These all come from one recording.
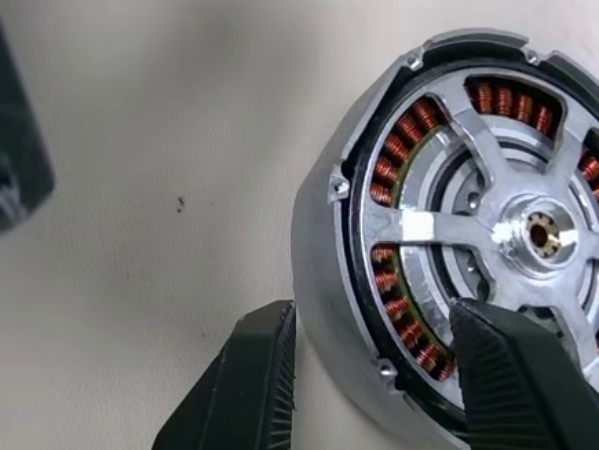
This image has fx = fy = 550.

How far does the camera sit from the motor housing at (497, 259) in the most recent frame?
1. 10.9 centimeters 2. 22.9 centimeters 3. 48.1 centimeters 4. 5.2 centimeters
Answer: 1. 10.9 centimeters
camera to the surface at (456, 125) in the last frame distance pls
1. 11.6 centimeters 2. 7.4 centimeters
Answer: 1. 11.6 centimeters
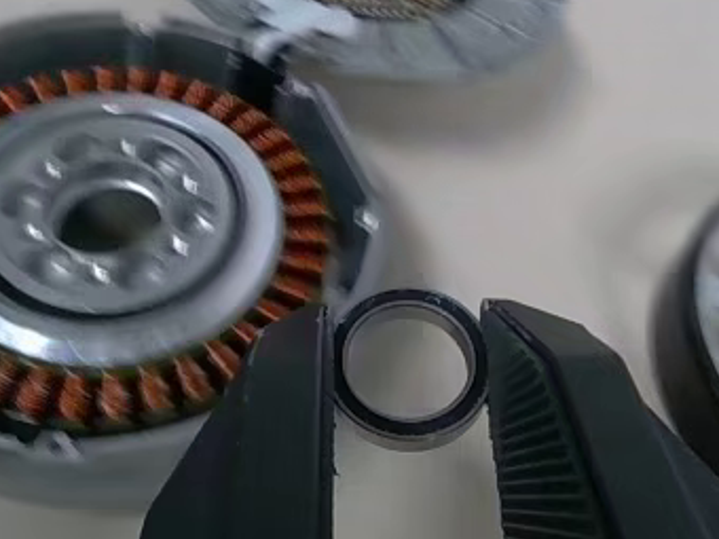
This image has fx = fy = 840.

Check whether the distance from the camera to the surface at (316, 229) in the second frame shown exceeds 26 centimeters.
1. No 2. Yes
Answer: 1. No
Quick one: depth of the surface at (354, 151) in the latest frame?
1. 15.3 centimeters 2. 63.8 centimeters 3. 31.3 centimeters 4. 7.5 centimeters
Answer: 1. 15.3 centimeters
